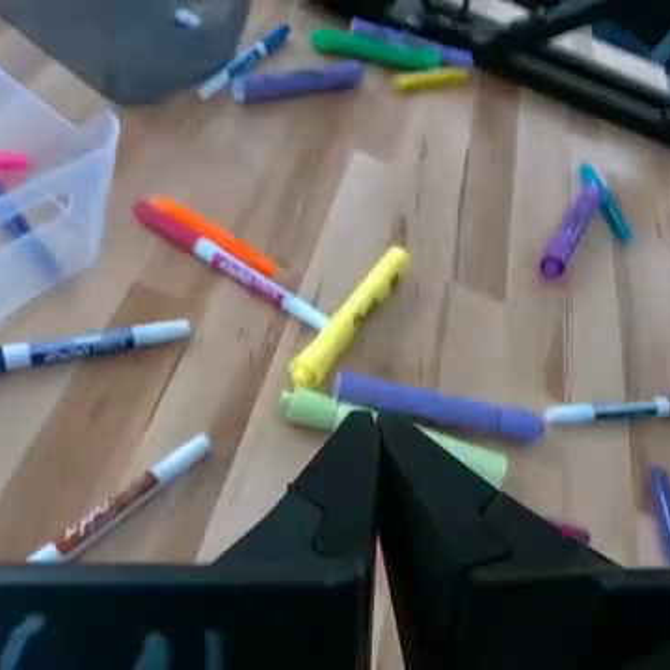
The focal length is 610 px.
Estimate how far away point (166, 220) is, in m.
0.358
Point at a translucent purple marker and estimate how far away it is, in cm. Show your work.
Location: (428, 406)
Opposite edges: (334, 386), (541, 429)
Size in the image = sqrt((541 - 334)**2 + (429 - 386)**2) = 211 px
Physical size ~ 12.0 cm
Depth = focal length * physical size / size in the image = 610 * 12.0 / 211 = 34.7 cm
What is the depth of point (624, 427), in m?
0.371
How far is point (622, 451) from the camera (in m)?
0.360
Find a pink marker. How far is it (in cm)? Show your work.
Location: (198, 244)
Opposite edges: (134, 207), (327, 324)
Size in the image = sqrt((327 - 134)**2 + (324 - 207)**2) = 226 px
Physical size ~ 13.5 cm
Depth = focal length * physical size / size in the image = 610 * 13.5 / 226 = 36.4 cm
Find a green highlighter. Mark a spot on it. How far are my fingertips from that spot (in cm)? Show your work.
Where the fingertips would meet: at (384, 446), depth ~ 11.0 cm
Green highlighter: at (337, 43), depth ~ 52.8 cm
Ahead = object depth - fingertip depth = 52.8 - 11.0 = 41.8 cm
Right of the fingertips ~ -0.2 cm
Down from the fingertips ~ -28.0 cm
Distance = sqrt(ahead**2 + right**2 + down**2) = sqrt(41.8**2 + (-0.2)**2 + (-28.0)**2) = 50.3 cm
